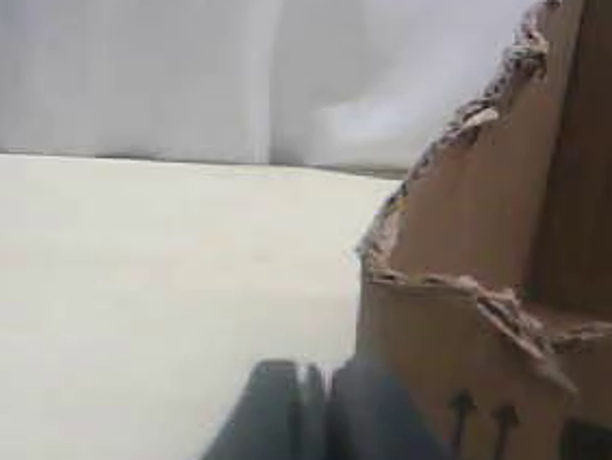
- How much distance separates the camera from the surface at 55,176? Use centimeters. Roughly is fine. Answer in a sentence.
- The camera is separated from the surface at 55,176 by 69 centimeters.
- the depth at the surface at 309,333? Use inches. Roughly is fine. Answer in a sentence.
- From where the picture was taken, the surface at 309,333 is about 21 inches away.
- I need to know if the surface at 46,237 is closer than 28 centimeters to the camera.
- no
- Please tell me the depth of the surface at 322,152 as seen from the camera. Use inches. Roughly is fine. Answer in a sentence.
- The z-distance from the camera to the surface at 322,152 is 28 inches.
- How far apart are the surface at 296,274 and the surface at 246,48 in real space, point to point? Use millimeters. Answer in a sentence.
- The distance from the surface at 296,274 to the surface at 246,48 is 169 millimeters.
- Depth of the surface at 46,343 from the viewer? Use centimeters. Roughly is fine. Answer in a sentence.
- Measured from the camera, the surface at 46,343 is 53 centimeters away.
